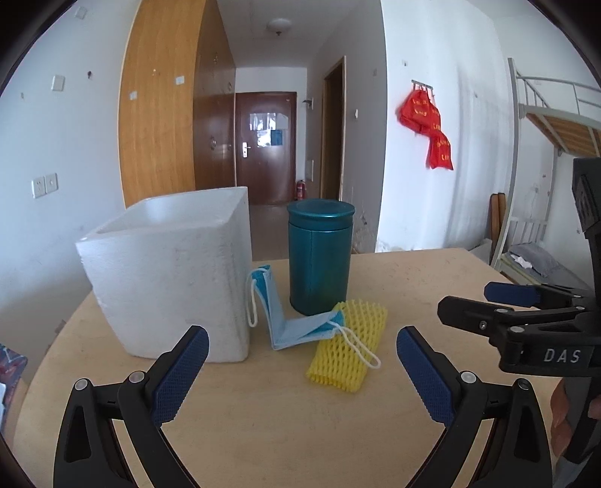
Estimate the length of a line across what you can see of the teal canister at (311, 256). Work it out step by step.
Actual span ≈ 7.8 cm
Edges: (288, 257), (350, 256)
Span in the image = √((350 − 288)² + (257 − 256)²) = 62 px
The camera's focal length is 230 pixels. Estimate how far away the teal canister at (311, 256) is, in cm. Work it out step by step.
Distance from the camera = focal length × actual span / span in the image = 230 × 7.8 / 62 = 28.9 cm
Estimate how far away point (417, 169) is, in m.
1.429
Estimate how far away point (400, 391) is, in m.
0.196
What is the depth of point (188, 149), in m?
1.221
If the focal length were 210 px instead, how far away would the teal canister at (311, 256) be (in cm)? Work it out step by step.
Distance from the camera = focal length × actual span / span in the image = 210 × 7.8 / 62 = 26.4 cm
